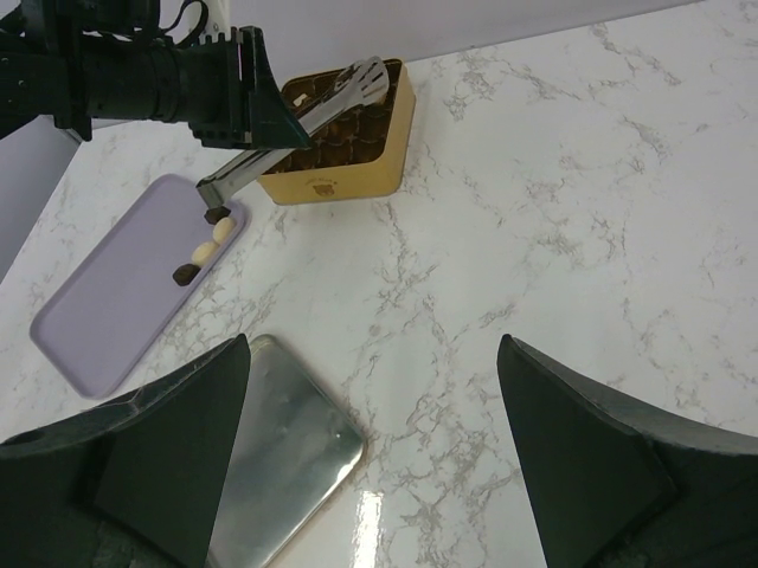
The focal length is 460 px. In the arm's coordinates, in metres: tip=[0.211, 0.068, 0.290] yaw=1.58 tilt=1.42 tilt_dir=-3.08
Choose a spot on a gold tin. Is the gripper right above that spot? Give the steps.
Gold tin: at (338, 178)
Where the gripper would land: (489, 476)
Offset right in the picture ≈ -0.127 m
Offset up in the picture ≈ 0.328 m
Picture right, in the arm's axes = (cos(yaw), sin(yaw)) = (cos(1.58), sin(1.58)) = (-0.009, 1.000)
Picture up, in the arm's axes = (-sin(yaw), cos(yaw)) = (-1.000, -0.009)
Move = offset right × picture right + offset up × picture up = -0.127 × (-0.009, 1.000) + 0.328 × (-1.000, -0.009) = (-0.327, -0.130) m
New position = tip + move = (0.211, 0.068) + (-0.327, -0.130) = (-0.116, -0.062) m
Length of the move = √((-0.327)² + (-0.130)²) = 0.352 m
Lined up (within 0.02 m)? 0.352 ≥ 0.02, so no
